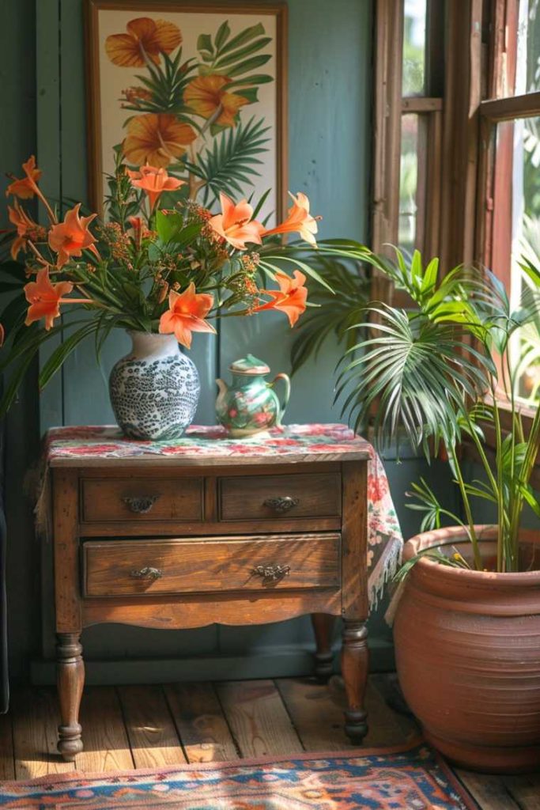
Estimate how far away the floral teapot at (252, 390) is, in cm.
303.9
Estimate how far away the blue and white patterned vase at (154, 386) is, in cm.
292.0
